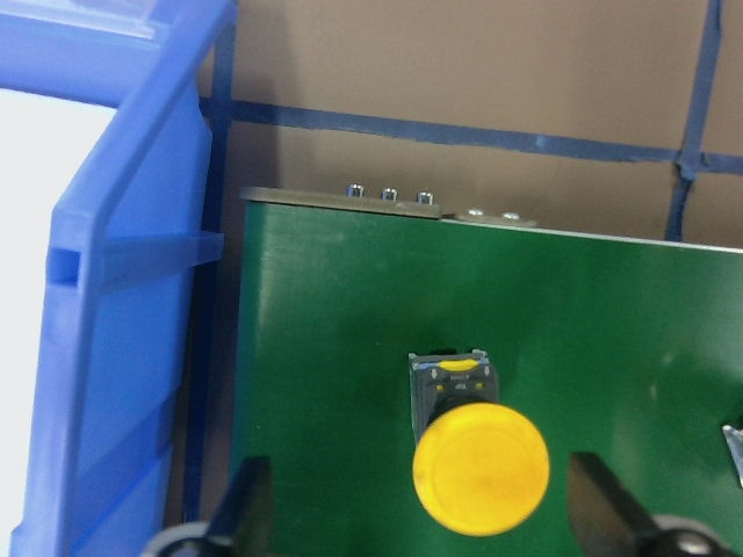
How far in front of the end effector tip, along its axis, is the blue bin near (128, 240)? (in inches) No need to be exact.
1

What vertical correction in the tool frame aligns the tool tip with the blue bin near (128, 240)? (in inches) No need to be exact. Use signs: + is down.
-3

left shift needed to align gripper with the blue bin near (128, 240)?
yes

